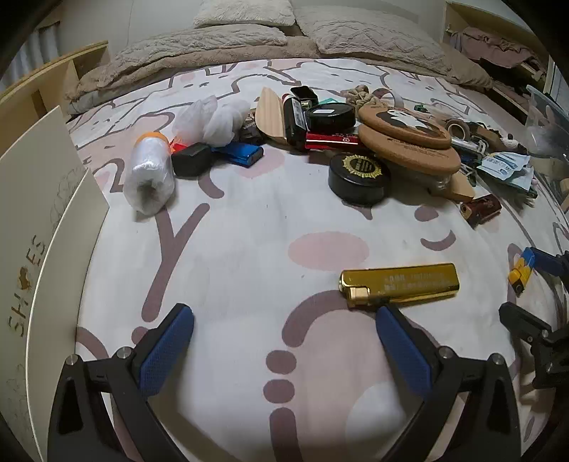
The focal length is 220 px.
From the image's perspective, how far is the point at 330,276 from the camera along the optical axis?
0.12 m

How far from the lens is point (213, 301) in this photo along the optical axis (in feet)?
0.36

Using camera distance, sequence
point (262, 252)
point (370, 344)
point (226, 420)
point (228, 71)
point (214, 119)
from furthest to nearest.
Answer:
point (228, 71) → point (214, 119) → point (262, 252) → point (370, 344) → point (226, 420)

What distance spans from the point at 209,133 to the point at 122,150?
190 mm

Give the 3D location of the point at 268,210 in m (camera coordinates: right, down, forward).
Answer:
(-0.010, -0.023, 0.148)

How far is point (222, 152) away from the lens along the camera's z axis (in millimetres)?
185

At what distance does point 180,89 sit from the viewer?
36.9 centimetres

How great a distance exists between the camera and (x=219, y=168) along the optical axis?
0.596 feet

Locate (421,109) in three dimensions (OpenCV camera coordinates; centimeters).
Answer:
(25.2, -24.2, 27.9)

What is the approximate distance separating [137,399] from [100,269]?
5.01 inches

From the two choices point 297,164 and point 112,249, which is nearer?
point 112,249

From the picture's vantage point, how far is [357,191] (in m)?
0.14

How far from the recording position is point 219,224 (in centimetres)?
14.3

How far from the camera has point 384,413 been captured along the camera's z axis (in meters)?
0.07

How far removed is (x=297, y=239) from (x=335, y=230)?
0.03 m

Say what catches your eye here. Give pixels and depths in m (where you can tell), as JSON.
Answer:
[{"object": "clear plastic tub", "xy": [548, 117]}, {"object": "gold lighter", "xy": [400, 290], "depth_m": 0.103}, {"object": "white shoe box", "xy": [36, 213]}, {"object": "plastic roll", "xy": [149, 174], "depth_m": 0.135}]

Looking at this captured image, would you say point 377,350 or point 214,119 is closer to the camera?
point 377,350

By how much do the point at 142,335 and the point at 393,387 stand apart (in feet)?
0.44
